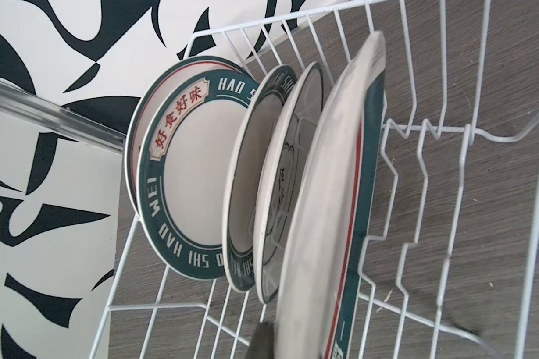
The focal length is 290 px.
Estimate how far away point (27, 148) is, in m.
0.505
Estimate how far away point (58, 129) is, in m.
0.546
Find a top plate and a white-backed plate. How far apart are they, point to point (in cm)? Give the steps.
Top plate: at (187, 69), depth ≈ 23.4 cm
White-backed plate: at (192, 131), depth ≈ 24.0 cm
Gap across the image ≈ 4.6 cm
Depth gap = 24.0 − 23.4 = 0.6 cm
Total distance = √(gap across the image² + depth gap²) = √(4.6² + 0.6²) = 4.6 cm
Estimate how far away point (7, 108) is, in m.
0.481
